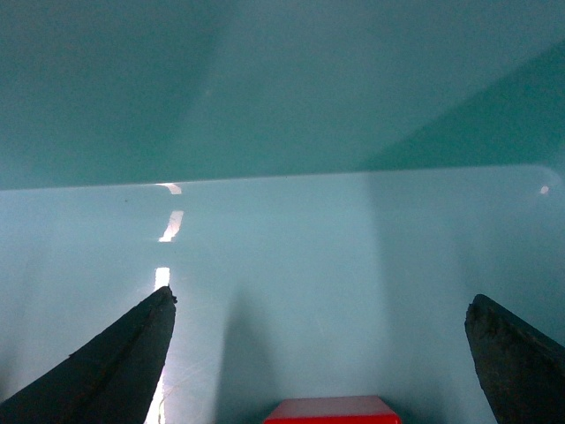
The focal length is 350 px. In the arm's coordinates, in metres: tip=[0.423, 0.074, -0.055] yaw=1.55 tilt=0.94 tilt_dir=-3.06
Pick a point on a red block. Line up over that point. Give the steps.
Red block: pixel (330, 408)
Spot straight below the gripper: (322, 311)
Gap right in the image ≈ 0.003 m
Gap up in the image ≈ -0.028 m
Image right, in the arm's axes = (cos(yaw), sin(yaw)) = (cos(1.55), sin(1.55)) = (0.021, 1.000)
Image up, in the arm's axes = (-sin(yaw), cos(yaw)) = (-1.000, 0.021)
Move = gap right × image right + gap up × image up = 0.003 × (0.021, 1.000) + (-0.028) × (-1.000, 0.021) = (0.028, 0.002) m
Goal = tip + move = (0.423, 0.074) + (0.028, 0.002) = (0.451, 0.076) m
Length of the move = √(0.028² + 0.002²) = 0.028 m
Lined up already (within 0.02 m)? 0.028 ≥ 0.02, so no
